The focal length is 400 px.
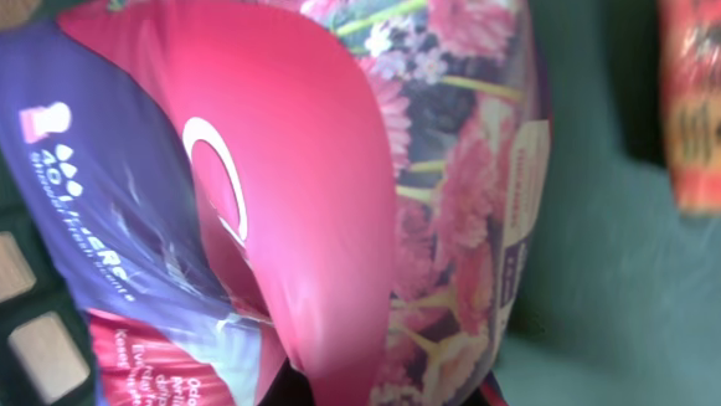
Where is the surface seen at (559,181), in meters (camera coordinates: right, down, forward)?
(0.053, -0.006, 0.107)

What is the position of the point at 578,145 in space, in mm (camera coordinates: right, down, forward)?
(57, -15, 103)

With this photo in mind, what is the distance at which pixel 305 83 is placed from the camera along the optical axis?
6.7 centimetres

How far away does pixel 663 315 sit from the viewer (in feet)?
0.346

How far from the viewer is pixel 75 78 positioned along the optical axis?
0.083 meters

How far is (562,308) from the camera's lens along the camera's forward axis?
11.5cm

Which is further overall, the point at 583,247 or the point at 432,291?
the point at 583,247

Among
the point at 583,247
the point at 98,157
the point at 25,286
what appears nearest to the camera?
the point at 98,157

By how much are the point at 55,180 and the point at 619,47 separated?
5.23 inches

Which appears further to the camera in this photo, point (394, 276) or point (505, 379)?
point (505, 379)

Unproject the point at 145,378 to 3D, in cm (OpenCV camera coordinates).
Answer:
(-5.9, 4.8, 11.0)

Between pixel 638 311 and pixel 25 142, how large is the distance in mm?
156

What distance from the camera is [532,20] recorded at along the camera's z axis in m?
0.099

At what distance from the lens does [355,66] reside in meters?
0.066

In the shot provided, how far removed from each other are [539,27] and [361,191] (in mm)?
69

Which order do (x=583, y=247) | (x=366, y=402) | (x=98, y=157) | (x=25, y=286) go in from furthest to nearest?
(x=25, y=286)
(x=583, y=247)
(x=98, y=157)
(x=366, y=402)

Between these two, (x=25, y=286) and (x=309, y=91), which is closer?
(x=309, y=91)

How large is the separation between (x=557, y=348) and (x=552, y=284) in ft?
0.068

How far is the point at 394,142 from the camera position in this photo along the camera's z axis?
65mm

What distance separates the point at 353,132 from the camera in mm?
66

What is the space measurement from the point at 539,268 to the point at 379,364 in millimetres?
67

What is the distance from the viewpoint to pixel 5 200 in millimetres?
129

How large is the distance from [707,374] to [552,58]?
9.4 centimetres
